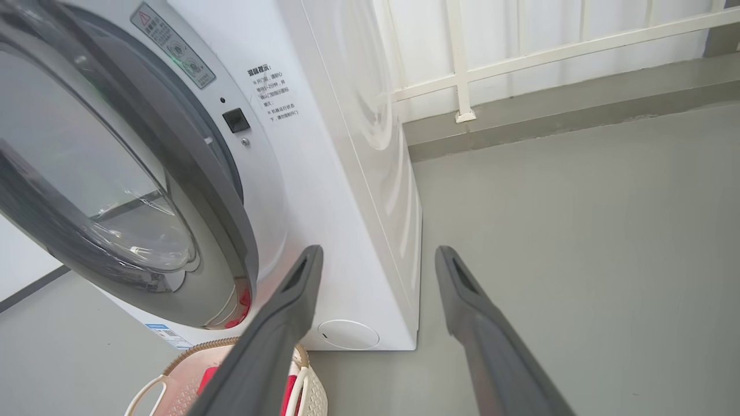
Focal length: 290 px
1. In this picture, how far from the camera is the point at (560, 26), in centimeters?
About 93.3 centimeters.
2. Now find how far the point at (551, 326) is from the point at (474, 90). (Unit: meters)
About 0.958 meters.
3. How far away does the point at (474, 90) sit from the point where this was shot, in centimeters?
About 114.1 centimeters.
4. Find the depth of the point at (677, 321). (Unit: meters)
About 0.418 meters.
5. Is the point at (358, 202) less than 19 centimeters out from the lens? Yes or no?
No.
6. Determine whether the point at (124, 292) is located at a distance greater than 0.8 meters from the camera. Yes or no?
No.
